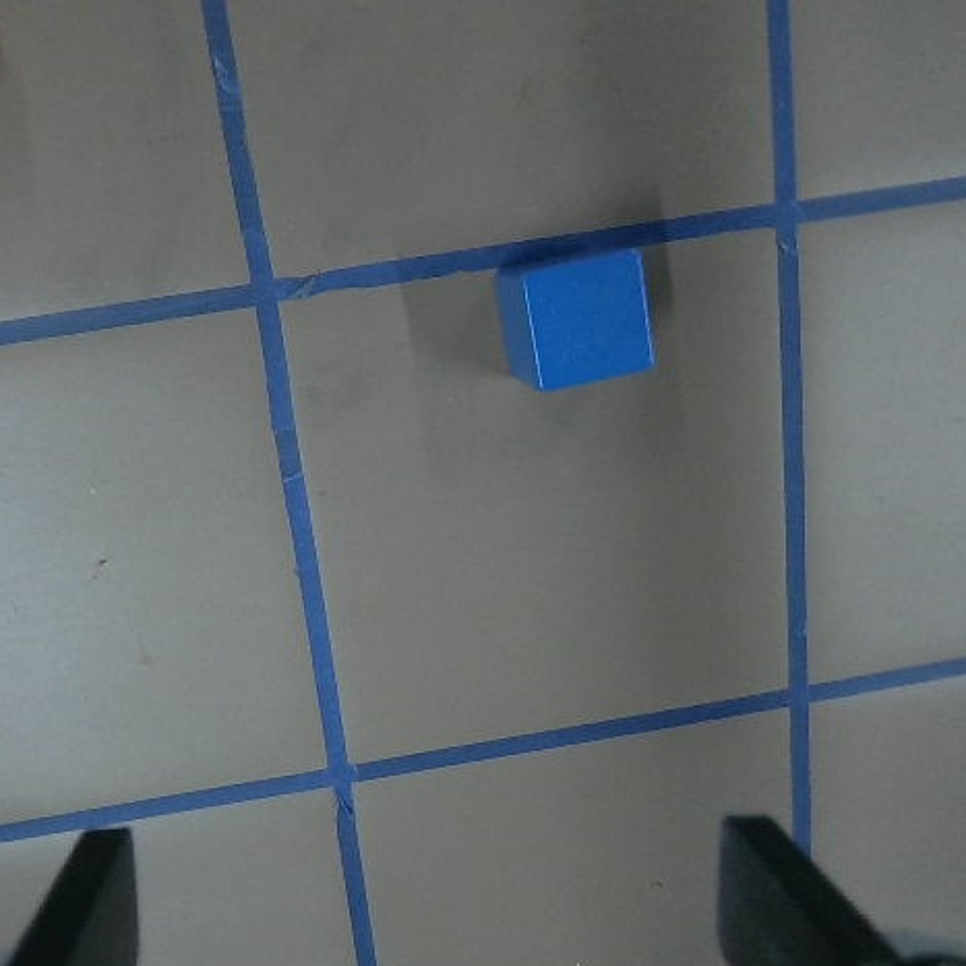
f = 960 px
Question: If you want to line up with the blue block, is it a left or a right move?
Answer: right

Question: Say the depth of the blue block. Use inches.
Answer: 15.1 in

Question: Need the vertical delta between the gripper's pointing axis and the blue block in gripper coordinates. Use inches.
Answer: up by 4.4 in

